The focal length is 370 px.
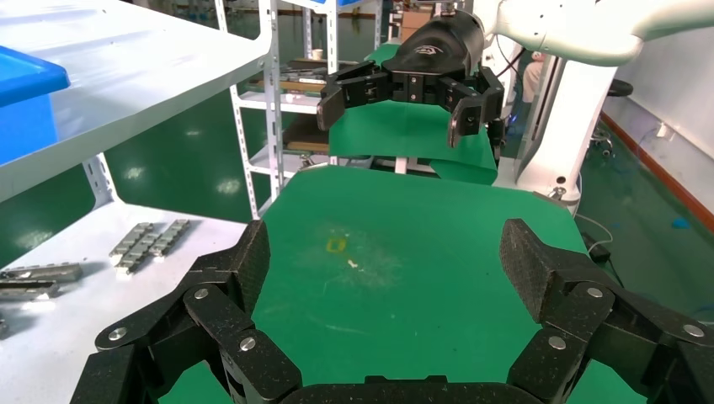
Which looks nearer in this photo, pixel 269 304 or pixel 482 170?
pixel 269 304

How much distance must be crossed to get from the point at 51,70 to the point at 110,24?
0.360 meters

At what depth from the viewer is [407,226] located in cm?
71.7

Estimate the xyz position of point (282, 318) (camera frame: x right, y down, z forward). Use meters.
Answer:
(-0.106, 0.158, 0.515)

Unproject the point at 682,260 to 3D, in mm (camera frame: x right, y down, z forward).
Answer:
(1875, 311, 2096)

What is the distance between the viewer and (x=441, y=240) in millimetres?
686

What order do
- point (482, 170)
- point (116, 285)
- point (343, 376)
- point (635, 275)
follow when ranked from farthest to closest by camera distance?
point (635, 275) > point (482, 170) > point (116, 285) > point (343, 376)

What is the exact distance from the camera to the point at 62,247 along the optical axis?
0.826m

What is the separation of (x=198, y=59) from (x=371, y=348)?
483 millimetres

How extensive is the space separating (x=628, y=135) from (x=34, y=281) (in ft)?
13.724

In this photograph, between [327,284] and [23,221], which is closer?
[327,284]

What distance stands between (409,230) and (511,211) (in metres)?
0.240

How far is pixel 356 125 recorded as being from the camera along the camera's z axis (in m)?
1.388

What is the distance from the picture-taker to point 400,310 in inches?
21.29

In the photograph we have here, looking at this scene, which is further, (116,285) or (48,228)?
(48,228)

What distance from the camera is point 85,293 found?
70.4 centimetres

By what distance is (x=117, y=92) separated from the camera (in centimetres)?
41.5

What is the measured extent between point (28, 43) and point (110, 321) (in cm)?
45.5

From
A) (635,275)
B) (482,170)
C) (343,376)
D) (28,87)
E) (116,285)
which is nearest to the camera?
(28,87)

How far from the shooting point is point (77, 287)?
71.8 centimetres

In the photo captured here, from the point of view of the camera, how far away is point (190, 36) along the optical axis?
59.0 cm

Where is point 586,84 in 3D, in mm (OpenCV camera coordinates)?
(1073, -573, 1704)

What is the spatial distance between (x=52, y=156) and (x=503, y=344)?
54.7 cm
